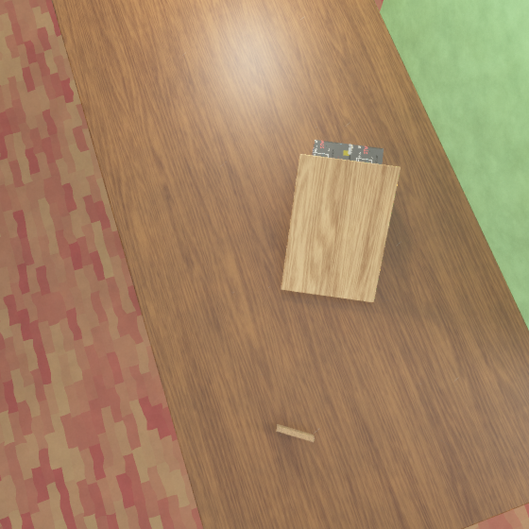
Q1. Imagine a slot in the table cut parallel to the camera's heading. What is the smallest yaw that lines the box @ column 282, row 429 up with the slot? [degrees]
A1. Roughly 73°.

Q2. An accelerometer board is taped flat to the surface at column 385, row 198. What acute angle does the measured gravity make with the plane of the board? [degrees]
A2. Roughly 62°.

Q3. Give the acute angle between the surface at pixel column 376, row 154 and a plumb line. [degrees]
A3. Roughly 90°.

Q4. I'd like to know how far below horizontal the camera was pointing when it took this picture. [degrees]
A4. Roughly 77°.

